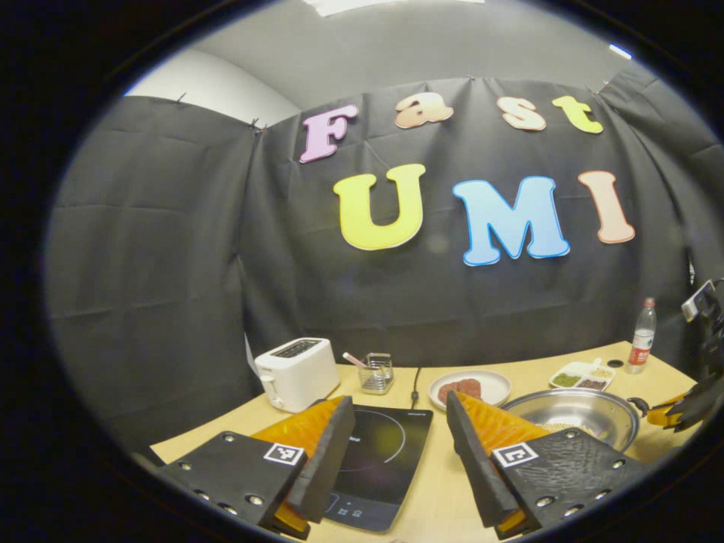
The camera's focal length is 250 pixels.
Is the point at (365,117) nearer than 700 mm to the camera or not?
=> No.
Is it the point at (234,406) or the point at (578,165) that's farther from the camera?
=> The point at (234,406).
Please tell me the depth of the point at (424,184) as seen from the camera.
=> Roughly 788 mm.
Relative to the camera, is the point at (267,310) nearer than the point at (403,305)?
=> No.
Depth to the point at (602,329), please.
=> Roughly 516 mm.
